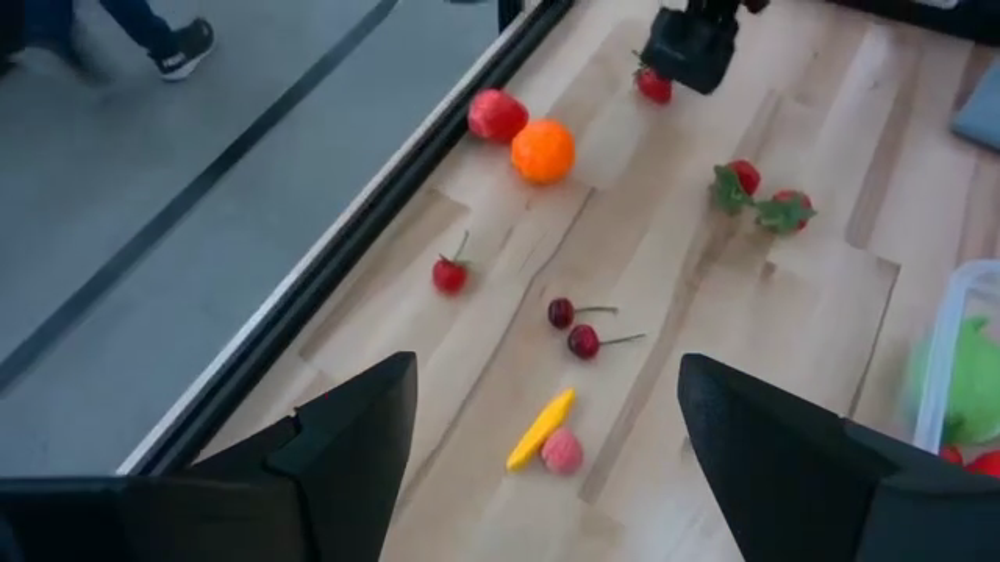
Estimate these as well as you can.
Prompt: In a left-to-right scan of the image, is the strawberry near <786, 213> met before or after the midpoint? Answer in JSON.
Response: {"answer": "after"}

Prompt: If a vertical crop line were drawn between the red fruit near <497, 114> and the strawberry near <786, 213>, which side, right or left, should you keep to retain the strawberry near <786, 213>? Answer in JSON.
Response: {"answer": "right"}

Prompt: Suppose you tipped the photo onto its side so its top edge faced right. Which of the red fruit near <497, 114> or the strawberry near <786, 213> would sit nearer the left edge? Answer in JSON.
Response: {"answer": "the strawberry"}

